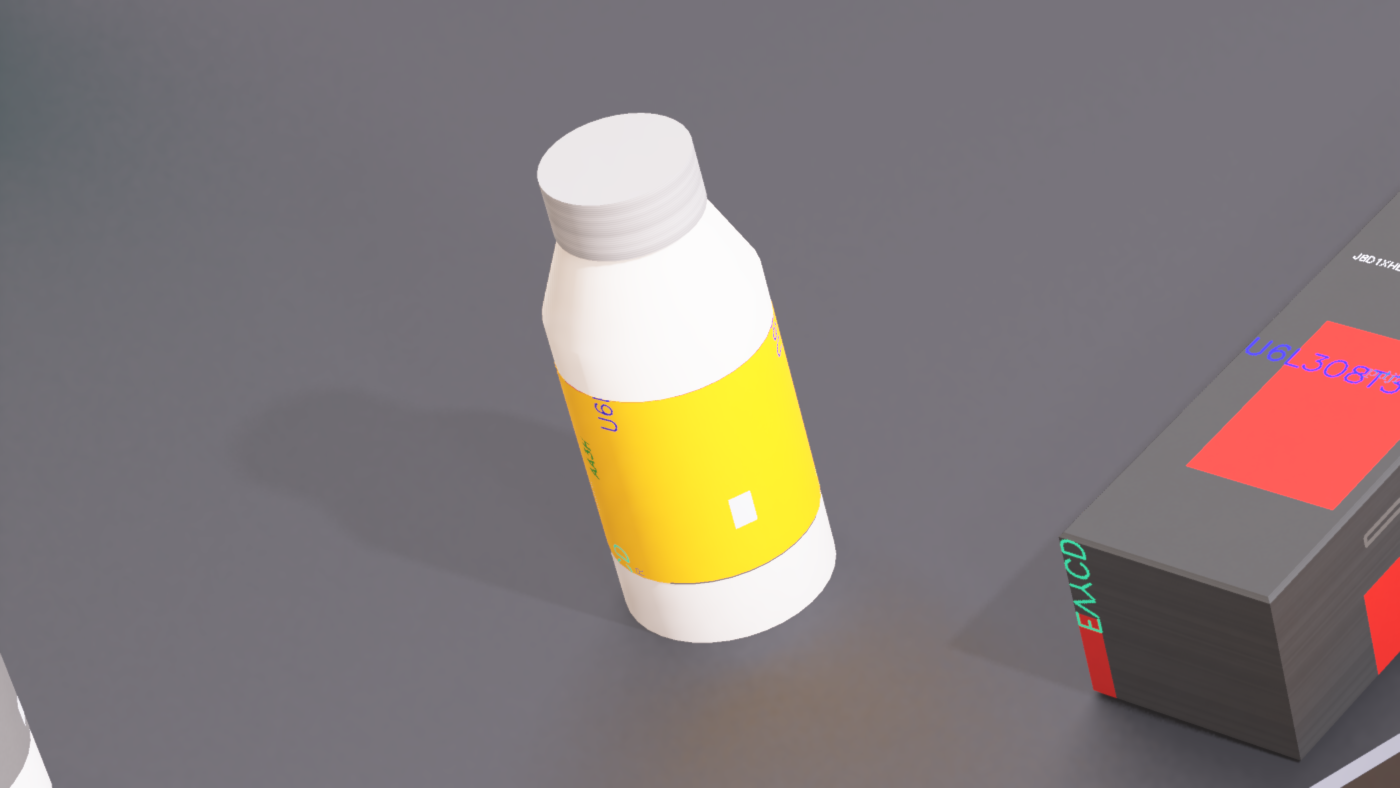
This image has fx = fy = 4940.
[INFO] gripper opening for the bottle at 678,387: 43 mm
[INFO] longest side of the bottle at 678,387: 108 mm
[INFO] distance camera to the bottle at 678,387: 936 mm
